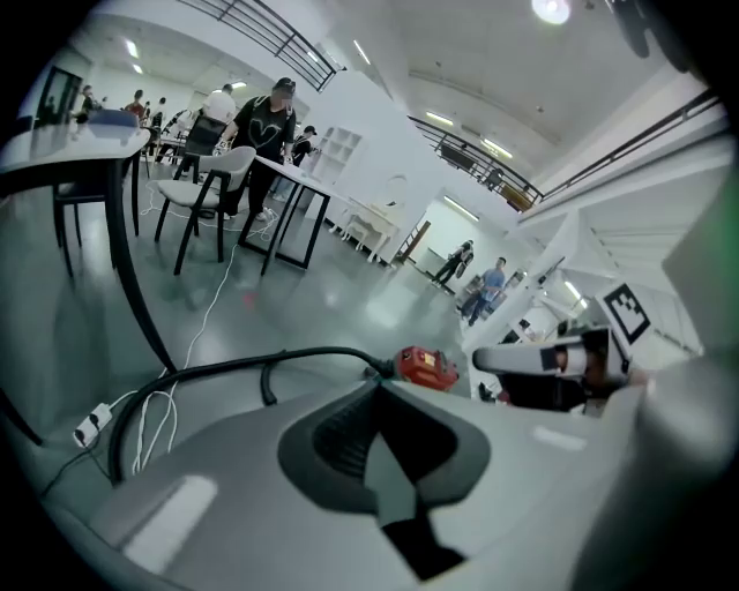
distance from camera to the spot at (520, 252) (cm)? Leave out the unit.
435
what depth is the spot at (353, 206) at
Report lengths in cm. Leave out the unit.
277
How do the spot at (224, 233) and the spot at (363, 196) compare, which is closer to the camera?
spot at (224, 233)
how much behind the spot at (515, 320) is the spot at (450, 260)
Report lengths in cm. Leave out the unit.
241
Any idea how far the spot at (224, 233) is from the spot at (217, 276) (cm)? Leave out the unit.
68
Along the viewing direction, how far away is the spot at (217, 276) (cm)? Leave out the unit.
92
